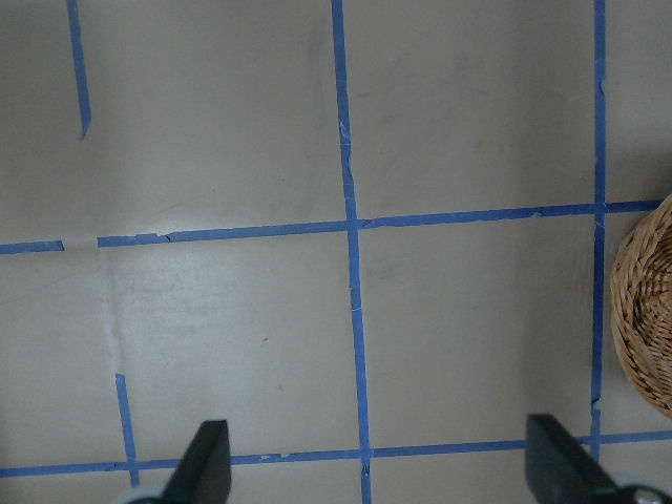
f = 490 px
[request] How far from the camera would you say pixel column 189, row 282 is? Use a full sentence.
[reply] The distance between the lens and pixel column 189, row 282 is 19.1 inches.
[request] How far from the camera would you say pixel column 596, row 344 is? Use a full sentence.
[reply] The distance between the lens and pixel column 596, row 344 is 19.2 inches.
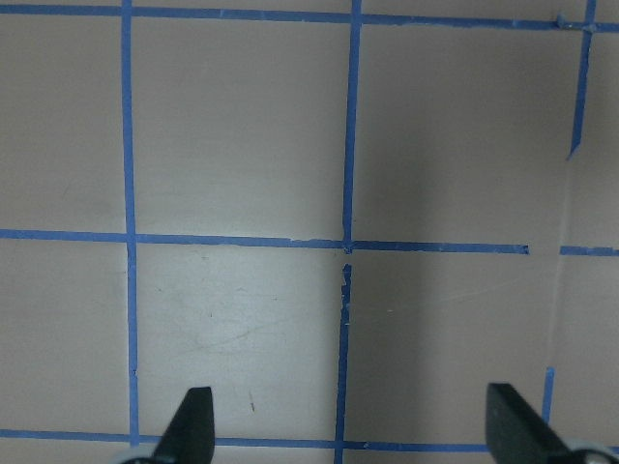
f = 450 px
[request] How far from the camera would you say pixel column 437, row 376 is? Use a full sentence.
[reply] The distance between the lens and pixel column 437, row 376 is 20.4 inches.
[request] How far from the camera would you say pixel column 123, row 72 is? Use a full sentence.
[reply] The distance between the lens and pixel column 123, row 72 is 18.7 inches.
